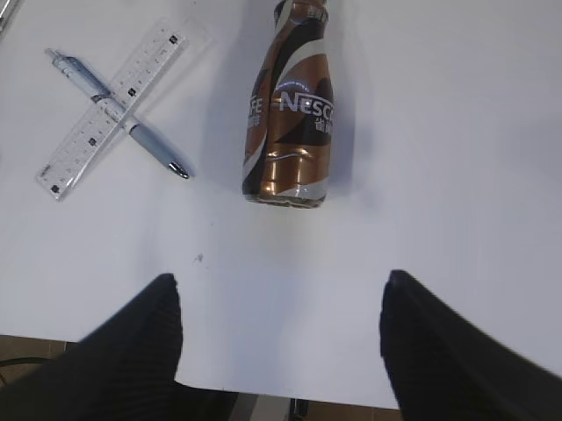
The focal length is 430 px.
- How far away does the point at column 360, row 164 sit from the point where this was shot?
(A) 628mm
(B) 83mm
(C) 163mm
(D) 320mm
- (D) 320mm
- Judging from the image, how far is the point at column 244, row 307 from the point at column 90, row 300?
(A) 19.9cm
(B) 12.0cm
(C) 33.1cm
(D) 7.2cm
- (B) 12.0cm
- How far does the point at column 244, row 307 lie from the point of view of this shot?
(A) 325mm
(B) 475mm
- (A) 325mm
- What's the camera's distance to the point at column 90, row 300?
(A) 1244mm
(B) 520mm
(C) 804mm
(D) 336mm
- (D) 336mm
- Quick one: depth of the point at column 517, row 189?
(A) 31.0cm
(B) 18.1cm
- (A) 31.0cm
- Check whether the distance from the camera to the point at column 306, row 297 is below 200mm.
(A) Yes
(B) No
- (B) No
